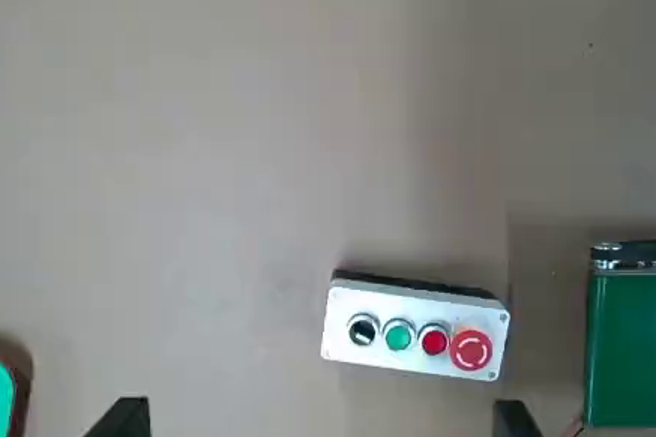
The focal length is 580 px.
1. find the forward offset of the control box at 409,325 from the fingertips along the tool axis
[millimetres]
Close to 372 millimeters.
2. How should I move, left or right, to get my gripper in line with the control box at 409,325?
The control box at 409,325? right.
